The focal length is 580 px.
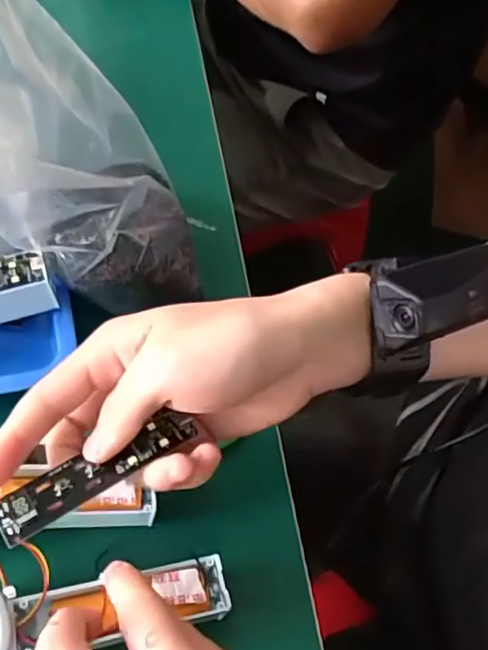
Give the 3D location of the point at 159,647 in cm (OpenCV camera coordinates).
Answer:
(-2.9, 11.2, 19.4)

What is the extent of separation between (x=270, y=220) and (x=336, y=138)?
0.13m

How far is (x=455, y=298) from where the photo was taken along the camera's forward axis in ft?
0.79

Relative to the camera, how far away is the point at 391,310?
9.51 inches

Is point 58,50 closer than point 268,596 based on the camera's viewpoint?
No

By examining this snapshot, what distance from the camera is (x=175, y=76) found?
0.67m

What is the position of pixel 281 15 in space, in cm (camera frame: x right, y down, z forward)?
(2.8, -23.8, 47.4)

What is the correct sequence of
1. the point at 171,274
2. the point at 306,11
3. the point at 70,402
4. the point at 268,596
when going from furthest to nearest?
1. the point at 306,11
2. the point at 171,274
3. the point at 268,596
4. the point at 70,402

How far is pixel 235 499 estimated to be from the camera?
0.31 meters

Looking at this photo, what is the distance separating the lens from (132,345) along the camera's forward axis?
0.25m

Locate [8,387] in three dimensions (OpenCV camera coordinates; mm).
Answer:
(-128, 34, 311)

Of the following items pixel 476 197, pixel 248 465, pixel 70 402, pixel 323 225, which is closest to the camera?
pixel 70 402

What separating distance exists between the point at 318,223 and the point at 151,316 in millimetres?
682

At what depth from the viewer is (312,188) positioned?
0.77m

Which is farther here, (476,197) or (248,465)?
(476,197)

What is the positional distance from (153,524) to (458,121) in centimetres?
115.9

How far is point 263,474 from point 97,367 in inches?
4.66

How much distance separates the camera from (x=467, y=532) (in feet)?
1.18

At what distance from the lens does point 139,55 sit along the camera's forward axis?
0.65 meters

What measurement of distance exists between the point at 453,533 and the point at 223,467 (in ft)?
0.52

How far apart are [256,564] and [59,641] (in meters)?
0.12

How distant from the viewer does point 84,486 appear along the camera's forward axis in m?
0.24
